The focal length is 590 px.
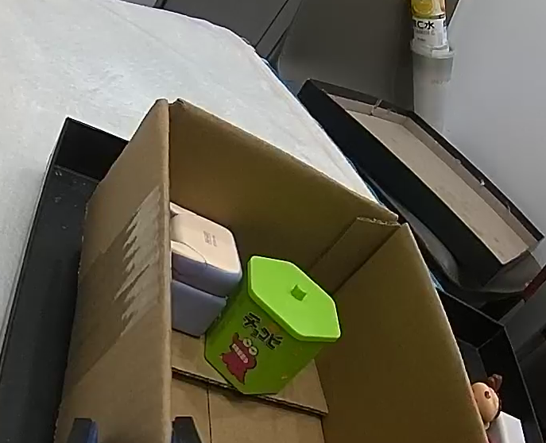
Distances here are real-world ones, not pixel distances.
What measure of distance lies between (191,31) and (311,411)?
49.7cm

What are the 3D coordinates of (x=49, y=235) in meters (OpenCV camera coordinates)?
(-0.116, 0.006, 0.296)

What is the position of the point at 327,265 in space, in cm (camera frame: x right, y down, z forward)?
(3.1, 2.5, 33.9)

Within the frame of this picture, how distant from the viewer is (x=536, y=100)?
101.0 cm

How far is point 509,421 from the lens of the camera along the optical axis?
0.433 m

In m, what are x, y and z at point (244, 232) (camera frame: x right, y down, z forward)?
(-0.015, 0.006, 0.319)

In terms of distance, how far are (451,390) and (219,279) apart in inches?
4.61

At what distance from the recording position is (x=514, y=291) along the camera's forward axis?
841 millimetres

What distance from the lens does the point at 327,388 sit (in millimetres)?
320

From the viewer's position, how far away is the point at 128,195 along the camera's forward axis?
231 millimetres

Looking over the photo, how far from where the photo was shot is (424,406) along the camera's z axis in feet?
0.825

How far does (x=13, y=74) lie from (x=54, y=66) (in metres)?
0.047

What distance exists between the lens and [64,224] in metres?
0.310

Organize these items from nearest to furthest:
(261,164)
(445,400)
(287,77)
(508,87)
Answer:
(445,400) < (261,164) < (287,77) < (508,87)

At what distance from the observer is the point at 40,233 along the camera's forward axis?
0.964 feet

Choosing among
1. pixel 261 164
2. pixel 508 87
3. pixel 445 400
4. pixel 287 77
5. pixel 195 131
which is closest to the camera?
pixel 445 400

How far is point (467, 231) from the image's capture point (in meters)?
0.669

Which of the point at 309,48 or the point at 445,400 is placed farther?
the point at 309,48

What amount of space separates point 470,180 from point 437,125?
13.7 centimetres

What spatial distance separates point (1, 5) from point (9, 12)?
0.51 inches

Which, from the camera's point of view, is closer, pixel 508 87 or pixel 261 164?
pixel 261 164

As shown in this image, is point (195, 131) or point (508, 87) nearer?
point (195, 131)

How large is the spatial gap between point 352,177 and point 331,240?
0.289 meters
